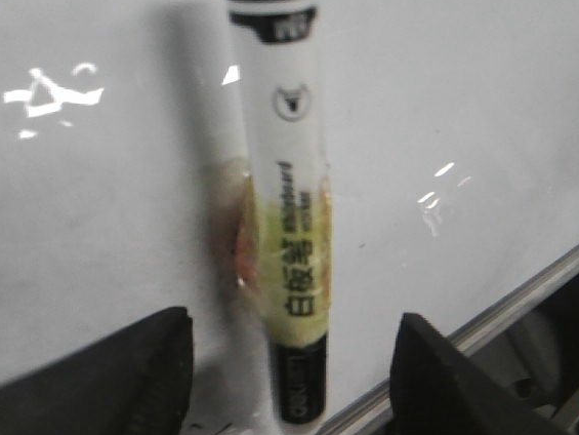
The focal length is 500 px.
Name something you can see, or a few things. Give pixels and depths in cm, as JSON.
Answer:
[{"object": "marker", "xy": [291, 256], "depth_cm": 10.0}]

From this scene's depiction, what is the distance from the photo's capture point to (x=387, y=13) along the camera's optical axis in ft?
0.473

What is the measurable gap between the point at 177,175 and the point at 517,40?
146 millimetres

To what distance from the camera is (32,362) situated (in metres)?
0.111

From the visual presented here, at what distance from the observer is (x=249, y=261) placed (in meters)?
0.120

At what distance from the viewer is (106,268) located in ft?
0.375

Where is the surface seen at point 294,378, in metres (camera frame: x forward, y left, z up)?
(0.117, -0.001, -0.037)

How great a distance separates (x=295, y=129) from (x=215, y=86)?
3.8cm

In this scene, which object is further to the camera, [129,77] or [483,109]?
[483,109]

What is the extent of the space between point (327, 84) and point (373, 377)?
0.420ft

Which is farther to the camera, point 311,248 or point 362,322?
point 362,322

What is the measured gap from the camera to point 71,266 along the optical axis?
109mm

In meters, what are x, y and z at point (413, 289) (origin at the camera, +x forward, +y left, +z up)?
(0.211, -0.052, -0.030)

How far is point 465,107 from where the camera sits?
7.34 inches

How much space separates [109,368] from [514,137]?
195 millimetres

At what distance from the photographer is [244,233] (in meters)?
0.126

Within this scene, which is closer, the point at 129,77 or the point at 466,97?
the point at 129,77

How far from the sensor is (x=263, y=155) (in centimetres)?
9.1
